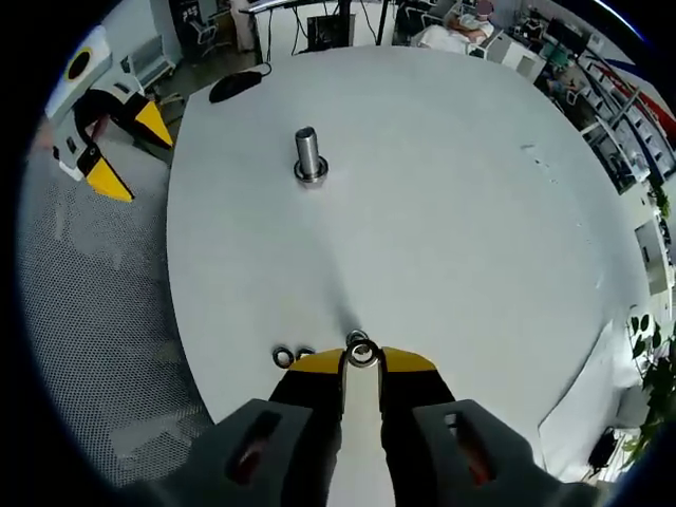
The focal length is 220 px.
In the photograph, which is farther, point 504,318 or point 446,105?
point 446,105

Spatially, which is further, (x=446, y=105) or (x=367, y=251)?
(x=446, y=105)

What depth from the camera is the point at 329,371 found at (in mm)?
83

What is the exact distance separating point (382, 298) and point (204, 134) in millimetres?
362

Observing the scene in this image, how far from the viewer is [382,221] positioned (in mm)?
222

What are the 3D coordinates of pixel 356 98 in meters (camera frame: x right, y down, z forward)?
(0.003, -0.244, 0.297)

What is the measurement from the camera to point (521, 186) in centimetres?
25.8

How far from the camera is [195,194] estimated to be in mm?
224

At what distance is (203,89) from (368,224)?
529 mm

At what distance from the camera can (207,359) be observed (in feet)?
0.539

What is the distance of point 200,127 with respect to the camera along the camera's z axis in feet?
0.891

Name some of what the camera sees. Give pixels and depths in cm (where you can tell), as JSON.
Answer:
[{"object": "desk", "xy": [445, 190], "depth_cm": 24.1}, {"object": "washer", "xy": [363, 353]}]

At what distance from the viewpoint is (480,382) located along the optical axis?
170 millimetres

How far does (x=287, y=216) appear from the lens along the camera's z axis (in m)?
0.219

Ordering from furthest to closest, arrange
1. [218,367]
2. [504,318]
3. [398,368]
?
[504,318]
[218,367]
[398,368]

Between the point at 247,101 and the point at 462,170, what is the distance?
1.201 feet

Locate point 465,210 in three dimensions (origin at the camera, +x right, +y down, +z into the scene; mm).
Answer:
(128, -47, 233)

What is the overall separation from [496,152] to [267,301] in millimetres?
379
